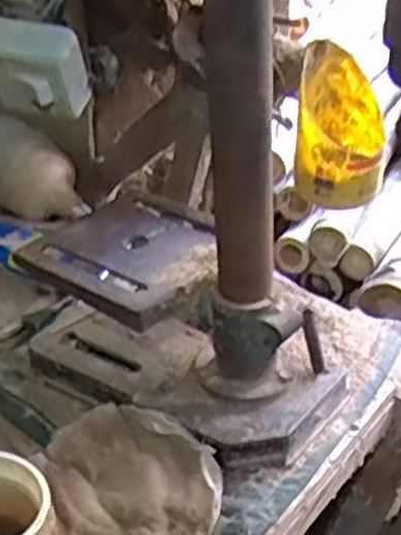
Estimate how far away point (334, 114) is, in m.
0.787
